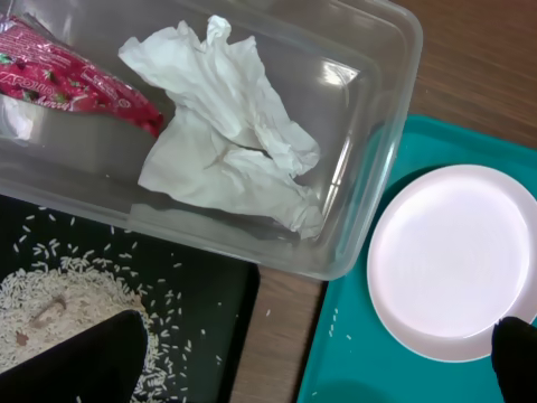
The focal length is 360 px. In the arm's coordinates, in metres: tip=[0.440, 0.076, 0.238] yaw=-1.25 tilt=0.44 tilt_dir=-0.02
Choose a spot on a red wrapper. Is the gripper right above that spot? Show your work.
Red wrapper: at (53, 77)
Spot straight below the gripper: (279, 229)
Gap right in the picture ≈ -0.175 m
Gap up in the picture ≈ 0.119 m
Picture right, in the arm's axes = (cos(yaw), sin(yaw)) = (cos(-1.25), sin(-1.25)) = (0.315, -0.949)
Picture up, in the arm's axes = (-sin(yaw), cos(yaw)) = (0.949, 0.315)
Move = gap right · picture right + gap up · picture up = -0.175 · (0.315, -0.949) + 0.119 · (0.949, 0.315) = (0.058, 0.204) m
Target = tip + move = (0.440, 0.076) + (0.058, 0.204) = (0.498, 0.280) m
Distance to move = √(0.058² + 0.204²) = 0.212 m
Lined up (within 0.02 m)? 0.212 ≥ 0.02, so no
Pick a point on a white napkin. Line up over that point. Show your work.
White napkin: at (225, 123)
Spot straight below the gripper: (279, 229)
Gap right in the picture ≈ -0.043 m
Gap up in the picture ≈ 0.086 m
Picture right, in the arm's axes = (cos(yaw), sin(yaw)) = (cos(-1.25), sin(-1.25)) = (0.315, -0.949)
Picture up, in the arm's axes = (-sin(yaw), cos(yaw)) = (0.949, 0.315)
Move = gap right · picture right + gap up · picture up = -0.043 · (0.315, -0.949) + 0.086 · (0.949, 0.315) = (0.068, 0.068) m
Target = tip + move = (0.440, 0.076) + (0.068, 0.068) = (0.508, 0.144) m
Distance to move = √(0.068² + 0.068²) = 0.096 m
Lined up before the move (within 0.02 m)? 0.096 ≥ 0.02, so no
